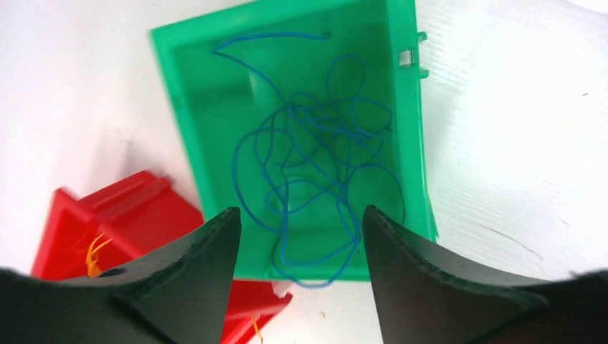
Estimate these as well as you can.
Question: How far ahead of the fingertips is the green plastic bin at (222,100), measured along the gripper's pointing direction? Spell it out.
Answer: three inches

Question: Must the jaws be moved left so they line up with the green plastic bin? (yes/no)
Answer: yes

